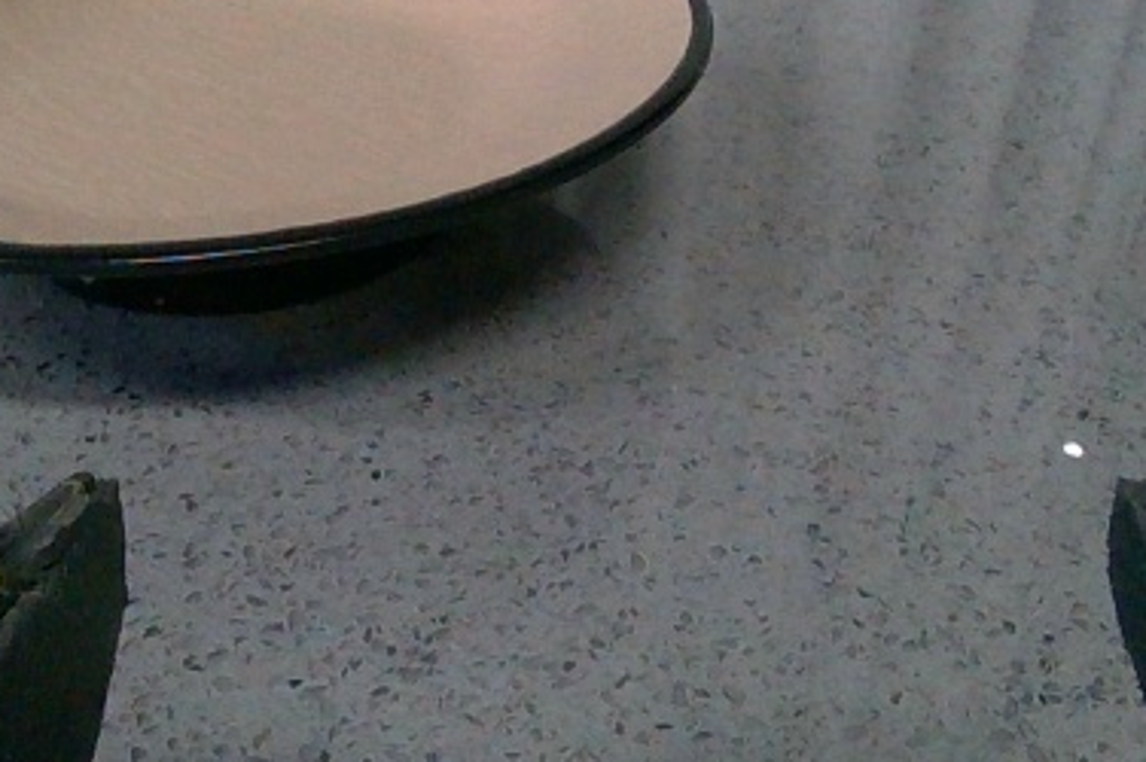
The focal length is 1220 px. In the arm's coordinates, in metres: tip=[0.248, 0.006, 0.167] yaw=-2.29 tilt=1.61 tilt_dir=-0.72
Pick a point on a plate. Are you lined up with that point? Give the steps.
Plate: at (172, 56)
Spot straight below the gripper: below the picture
Error right in the picture ≈ -0.095 m
Error up in the picture ≈ 0.231 m
Picture right, in the arm's axes = (cos(yaw), sin(yaw)) = (cos(-2.29), sin(-2.29)) = (-0.659, -0.752)
Picture up, in the arm's axes = (-sin(yaw), cos(yaw)) = (0.752, -0.659)
Move = error right · picture right + error up · picture up = -0.095 · (-0.659, -0.752) + 0.231 · (0.752, -0.659) = (0.236, -0.081) m
Target = tip + move = (0.248, 0.006) + (0.236, -0.081) = (0.484, -0.075) m
Length of the move = √(0.236² + (-0.081)²) = 0.250 m
Lined up (within 0.02 m)? 0.250 ≥ 0.02, so no
